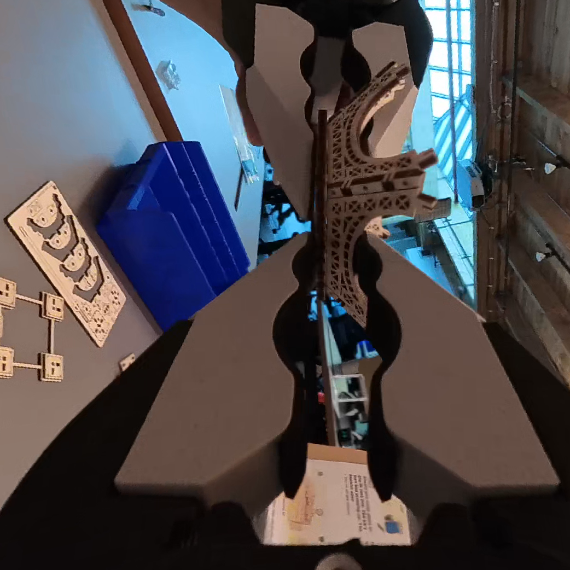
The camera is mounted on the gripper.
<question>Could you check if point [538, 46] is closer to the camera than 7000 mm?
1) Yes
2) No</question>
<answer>1</answer>
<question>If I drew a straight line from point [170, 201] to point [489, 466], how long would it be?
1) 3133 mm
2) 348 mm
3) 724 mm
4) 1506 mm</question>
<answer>3</answer>
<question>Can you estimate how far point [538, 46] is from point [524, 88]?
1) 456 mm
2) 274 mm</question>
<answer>1</answer>
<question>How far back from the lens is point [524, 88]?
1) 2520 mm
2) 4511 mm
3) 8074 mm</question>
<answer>2</answer>
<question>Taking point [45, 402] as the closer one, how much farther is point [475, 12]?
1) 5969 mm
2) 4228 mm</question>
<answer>2</answer>
